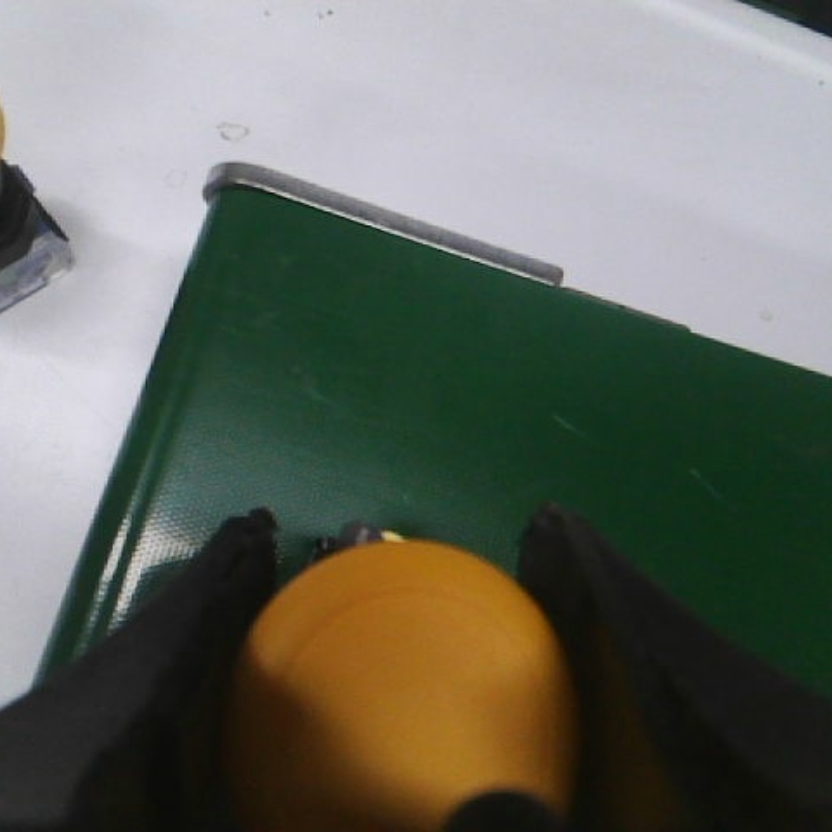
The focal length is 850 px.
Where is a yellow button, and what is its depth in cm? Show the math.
Location: (397, 694)
Edges: (234, 686), (571, 686)
Apparent size = 571 − 234 = 337 px
Physical size ≈ 3.9 cm
Depth = focal length × physical size / apparent size = 850 × 3.9 / 337 = 9.8 cm
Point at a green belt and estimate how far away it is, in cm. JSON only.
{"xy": [534, 468], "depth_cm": 17.9}
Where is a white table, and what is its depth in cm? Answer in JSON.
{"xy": [47, 432], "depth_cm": 22.9}
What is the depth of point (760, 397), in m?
0.19
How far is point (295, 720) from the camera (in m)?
0.09
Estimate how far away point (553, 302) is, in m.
0.19
